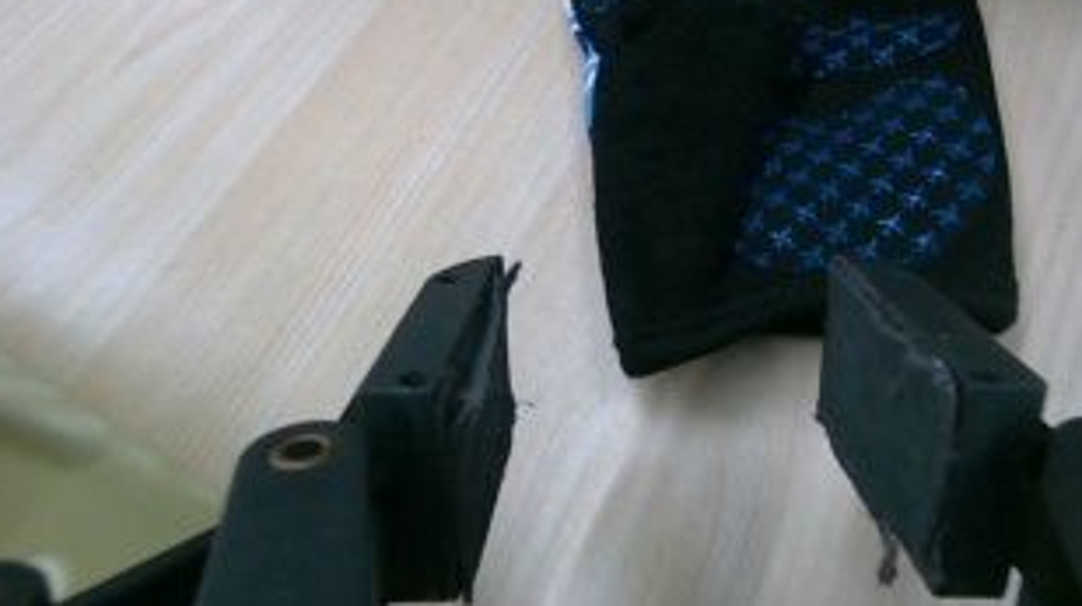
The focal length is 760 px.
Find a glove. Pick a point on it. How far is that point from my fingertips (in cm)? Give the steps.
Where the fingertips would meet: pixel (674, 309), depth ≈ 11.4 cm
Glove: pixel (796, 127), depth ≈ 15.8 cm
Forward = object depth - fingertip depth = 15.8 - 11.4 = 4.4 cm
Right of the fingertips ≈ 2.9 cm
Down from the fingertips ≈ -3.5 cm
Straight-line distance = √(forward² + right² + down²) = √(4.4² + 2.9² + (-3.5)²) = 6.3 cm
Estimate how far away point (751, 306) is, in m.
0.14
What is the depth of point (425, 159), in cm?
18.2
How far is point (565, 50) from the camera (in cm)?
19.2
